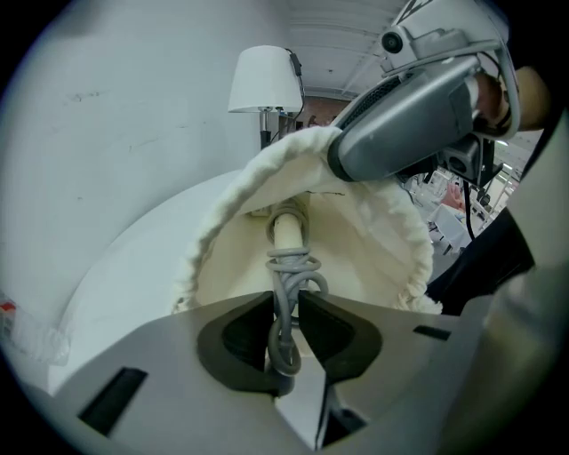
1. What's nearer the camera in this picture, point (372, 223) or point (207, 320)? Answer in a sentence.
Pretty sure it's point (207, 320).
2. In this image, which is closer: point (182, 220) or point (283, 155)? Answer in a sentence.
Point (283, 155) is nearer the lens.
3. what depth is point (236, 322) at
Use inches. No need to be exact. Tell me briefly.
Somewhere near 2 in.
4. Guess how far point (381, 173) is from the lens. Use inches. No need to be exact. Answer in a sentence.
Point (381, 173) sits about 2 in away.
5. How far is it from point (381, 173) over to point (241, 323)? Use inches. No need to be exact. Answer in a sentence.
They're about 4 in apart.
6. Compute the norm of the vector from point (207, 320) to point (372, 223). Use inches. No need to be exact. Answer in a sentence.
They're about 5 in apart.
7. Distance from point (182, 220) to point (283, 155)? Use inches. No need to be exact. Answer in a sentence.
I get 11 in.
